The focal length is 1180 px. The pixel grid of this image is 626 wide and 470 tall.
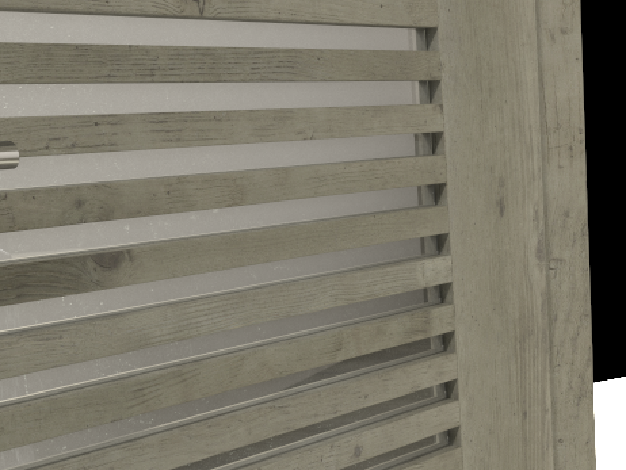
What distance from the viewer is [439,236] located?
5.19 feet

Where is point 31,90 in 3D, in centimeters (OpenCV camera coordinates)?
(-25, -13, 121)

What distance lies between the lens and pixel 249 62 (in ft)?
4.41

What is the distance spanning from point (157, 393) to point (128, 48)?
0.34m

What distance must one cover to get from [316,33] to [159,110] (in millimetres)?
233

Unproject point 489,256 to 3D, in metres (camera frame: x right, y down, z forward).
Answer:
(0.24, 0.03, 1.62)

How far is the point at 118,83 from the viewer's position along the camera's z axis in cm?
127

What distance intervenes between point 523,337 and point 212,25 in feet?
2.10

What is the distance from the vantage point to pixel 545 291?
1711mm

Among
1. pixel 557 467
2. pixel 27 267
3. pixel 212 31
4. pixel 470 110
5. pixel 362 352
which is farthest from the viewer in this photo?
pixel 557 467

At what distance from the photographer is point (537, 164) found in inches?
66.4

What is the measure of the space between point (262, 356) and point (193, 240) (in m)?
0.16

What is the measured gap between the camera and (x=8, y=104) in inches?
47.0

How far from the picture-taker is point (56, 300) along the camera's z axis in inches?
48.3

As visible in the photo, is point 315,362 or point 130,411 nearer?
point 130,411

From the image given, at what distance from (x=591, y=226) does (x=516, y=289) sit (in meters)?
3.48

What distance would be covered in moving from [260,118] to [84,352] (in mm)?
317

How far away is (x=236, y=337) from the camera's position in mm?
1369

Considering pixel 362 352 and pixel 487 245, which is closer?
pixel 362 352

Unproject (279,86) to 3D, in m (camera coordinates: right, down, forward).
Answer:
(-0.03, -0.17, 1.40)

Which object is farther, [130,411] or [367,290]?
[367,290]

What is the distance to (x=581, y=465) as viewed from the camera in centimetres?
178

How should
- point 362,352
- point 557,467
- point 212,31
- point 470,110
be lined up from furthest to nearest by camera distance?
point 557,467 → point 470,110 → point 362,352 → point 212,31
